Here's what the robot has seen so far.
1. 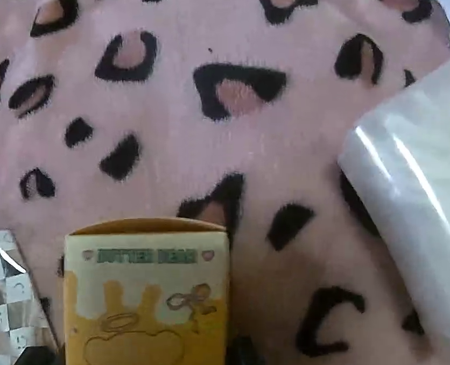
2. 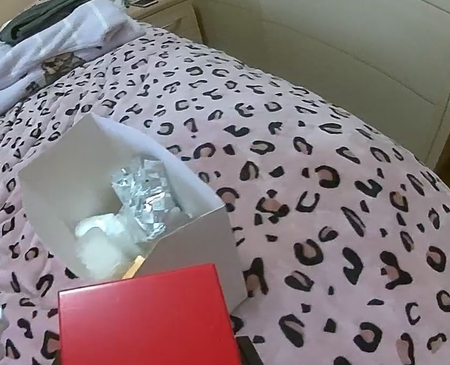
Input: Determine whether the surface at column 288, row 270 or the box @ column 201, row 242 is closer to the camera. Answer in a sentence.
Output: From the camera's viewpoint, the closer of the surface at column 288, row 270 and the box @ column 201, row 242 is the box @ column 201, row 242.
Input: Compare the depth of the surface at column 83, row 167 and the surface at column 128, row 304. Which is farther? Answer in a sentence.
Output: Between the surface at column 83, row 167 and the surface at column 128, row 304, the object deeper in the scene is the surface at column 83, row 167.
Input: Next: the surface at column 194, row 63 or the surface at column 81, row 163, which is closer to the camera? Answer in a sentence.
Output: From the camera's viewpoint, the closer of the surface at column 194, row 63 and the surface at column 81, row 163 is the surface at column 81, row 163.
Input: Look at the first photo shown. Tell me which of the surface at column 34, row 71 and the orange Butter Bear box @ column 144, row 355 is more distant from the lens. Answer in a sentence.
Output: Depth comparison of the surface at column 34, row 71 and the orange Butter Bear box @ column 144, row 355: the farther is the surface at column 34, row 71.
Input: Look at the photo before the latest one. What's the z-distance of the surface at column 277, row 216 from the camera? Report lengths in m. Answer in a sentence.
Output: In camera coordinates, the surface at column 277, row 216 has a depth of 0.111 m.
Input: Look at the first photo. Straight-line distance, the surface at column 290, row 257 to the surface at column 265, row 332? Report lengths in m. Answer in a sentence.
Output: The surface at column 265, row 332 lies at a distance from the surface at column 290, row 257 of about 0.026 m.
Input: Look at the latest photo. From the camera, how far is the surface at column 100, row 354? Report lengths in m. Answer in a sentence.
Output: The picture puts the surface at column 100, row 354 at a depth of 0.080 m.
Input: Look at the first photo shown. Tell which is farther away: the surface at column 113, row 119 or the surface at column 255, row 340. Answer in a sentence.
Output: Comparing the surface at column 113, row 119 with the surface at column 255, row 340, the object at greater depth is the surface at column 113, row 119.
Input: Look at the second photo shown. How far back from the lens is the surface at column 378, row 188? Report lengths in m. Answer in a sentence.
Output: The surface at column 378, row 188 lies at roughly 0.421 m from the camera.
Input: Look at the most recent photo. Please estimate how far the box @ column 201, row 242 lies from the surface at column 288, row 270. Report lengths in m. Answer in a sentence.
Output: The distance from the box @ column 201, row 242 to the surface at column 288, row 270 is 0.168 m.
